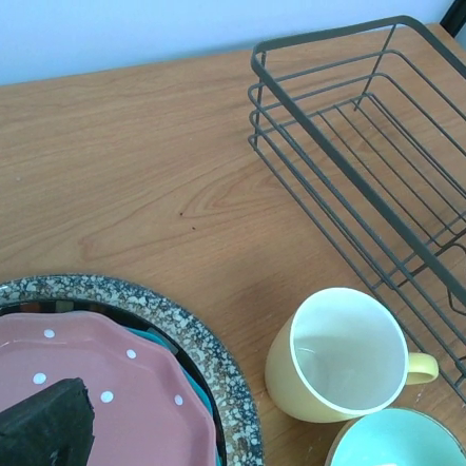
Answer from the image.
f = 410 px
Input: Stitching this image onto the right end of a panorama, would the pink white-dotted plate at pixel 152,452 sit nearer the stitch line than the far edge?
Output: yes
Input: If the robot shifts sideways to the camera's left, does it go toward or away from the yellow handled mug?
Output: away from
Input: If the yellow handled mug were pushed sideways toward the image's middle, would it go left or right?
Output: left
